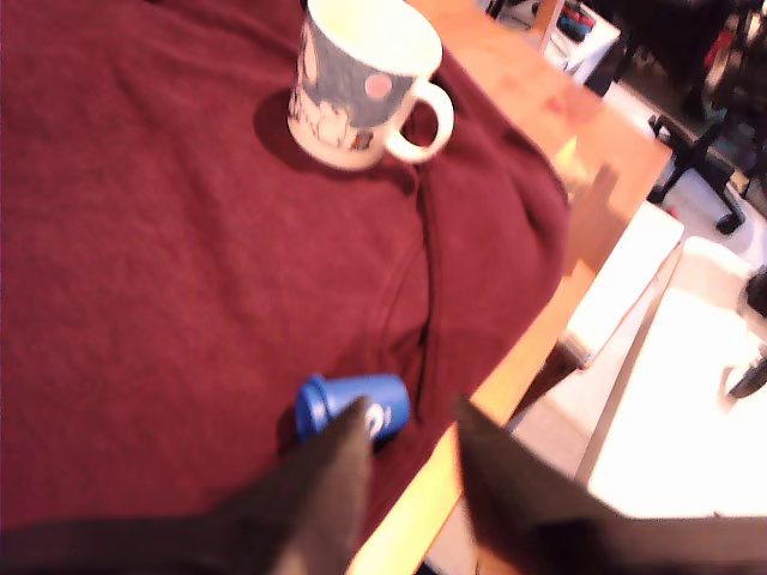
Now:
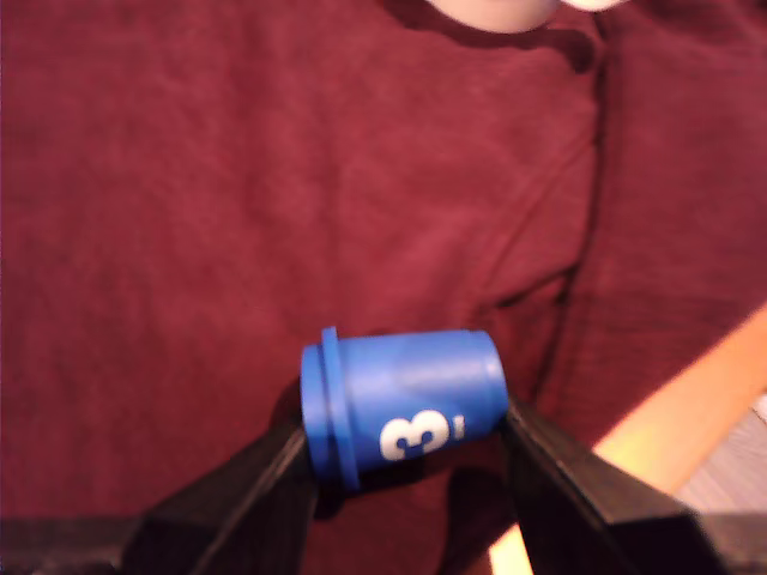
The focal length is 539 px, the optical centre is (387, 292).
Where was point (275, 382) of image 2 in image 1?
[272, 417]
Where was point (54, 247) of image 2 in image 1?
[106, 353]
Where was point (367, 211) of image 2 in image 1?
[300, 303]
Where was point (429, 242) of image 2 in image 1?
[342, 318]
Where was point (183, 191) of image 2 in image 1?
[180, 303]
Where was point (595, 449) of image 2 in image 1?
[451, 426]
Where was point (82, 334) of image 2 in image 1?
[145, 407]
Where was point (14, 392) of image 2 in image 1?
[114, 450]
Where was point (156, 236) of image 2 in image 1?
[172, 337]
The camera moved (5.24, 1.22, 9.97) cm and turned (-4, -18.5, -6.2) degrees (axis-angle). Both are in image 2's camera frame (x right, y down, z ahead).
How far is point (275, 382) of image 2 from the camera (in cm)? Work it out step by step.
Same point in image 1: (272, 417)
Lens distortion: small
With the camera's turn undone = (272, 417) rotated by (4, 18.5, 6.2) degrees = (438, 372)
Disparity in x = 438 − 275 = 163 px
Pixels from centre = 438 − 387 = 51 px
Depth = (focal length × move right − pixels from centre × move ahead) ÷ disparity = (539 × 5.24 − 51 × 9.97) ÷ 163 = (2824.36 − 508.47) ÷ 163 = 2315.89 ÷ 163 = 14.2 cm
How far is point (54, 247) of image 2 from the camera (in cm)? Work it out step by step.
Same point in image 1: (106, 353)
Lens distortion: small
With the camera's turn undone = (106, 353) rotated by (4, 18.5, 6.2) degrees = (299, 292)
Disparity in x = 299 − 54 = 245 px
Pixels from centre = 299 − 387 = -88 px
Depth = (focal length × move right − pixels from centre × move ahead) ÷ disparity = (539 × 5.24 − (-88) × 9.97) ÷ 245 = (2824.36 − (-877.36)) ÷ 245 = 3701.72 ÷ 245 = 15.1 cm
